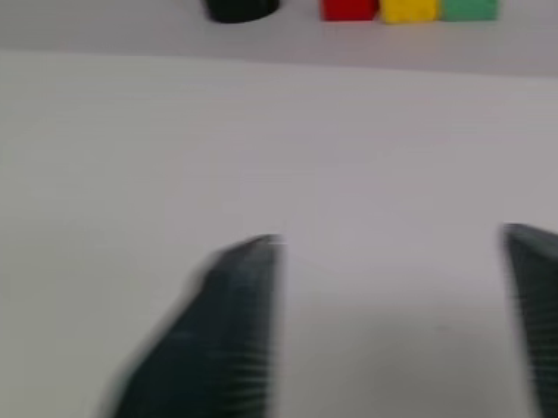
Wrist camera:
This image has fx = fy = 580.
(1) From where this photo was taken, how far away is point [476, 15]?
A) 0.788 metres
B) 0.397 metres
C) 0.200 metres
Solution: B
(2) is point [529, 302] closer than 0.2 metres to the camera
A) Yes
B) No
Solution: A
